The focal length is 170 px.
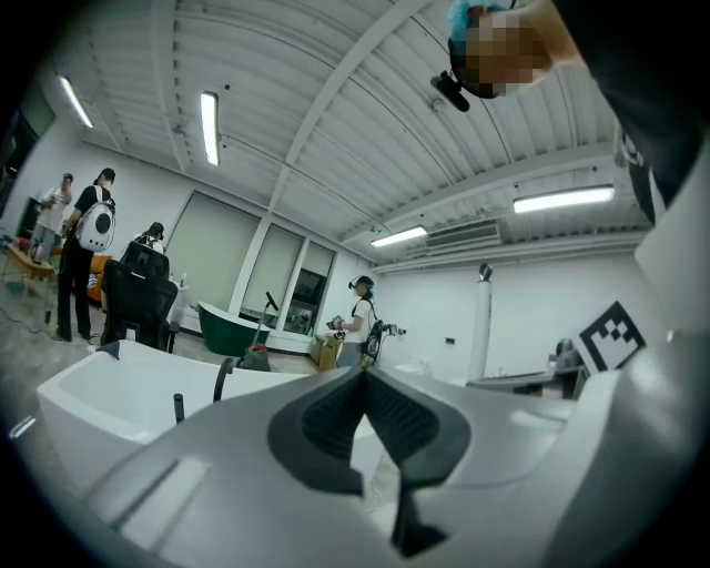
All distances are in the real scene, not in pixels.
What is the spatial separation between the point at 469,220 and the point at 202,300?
179.07 inches

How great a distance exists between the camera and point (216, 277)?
253.4 centimetres

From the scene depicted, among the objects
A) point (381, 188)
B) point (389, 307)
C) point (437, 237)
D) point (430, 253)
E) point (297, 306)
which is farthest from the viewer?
point (389, 307)

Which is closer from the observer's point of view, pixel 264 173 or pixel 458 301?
pixel 264 173

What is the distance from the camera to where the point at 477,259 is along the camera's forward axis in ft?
8.661

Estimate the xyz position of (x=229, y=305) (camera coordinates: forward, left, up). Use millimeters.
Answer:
(2648, 2407, -409)

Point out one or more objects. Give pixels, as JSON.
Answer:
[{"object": "bathtub", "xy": [100, 388]}]

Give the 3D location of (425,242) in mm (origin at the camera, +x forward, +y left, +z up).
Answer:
(2801, -1184, 734)

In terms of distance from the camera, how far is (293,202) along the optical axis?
2.822 m

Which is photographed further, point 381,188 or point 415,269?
point 415,269

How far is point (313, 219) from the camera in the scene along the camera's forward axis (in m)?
3.286

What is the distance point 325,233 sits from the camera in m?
3.522

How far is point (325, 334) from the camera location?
3151 mm

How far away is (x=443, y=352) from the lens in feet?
8.847

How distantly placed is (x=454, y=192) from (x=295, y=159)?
6.496 feet

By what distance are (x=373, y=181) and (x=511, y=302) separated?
274.8 centimetres

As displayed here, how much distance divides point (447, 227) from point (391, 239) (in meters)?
0.930

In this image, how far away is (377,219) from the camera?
2.761 meters
